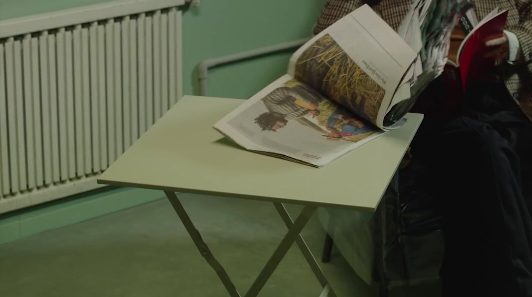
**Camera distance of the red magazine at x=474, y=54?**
~254 cm

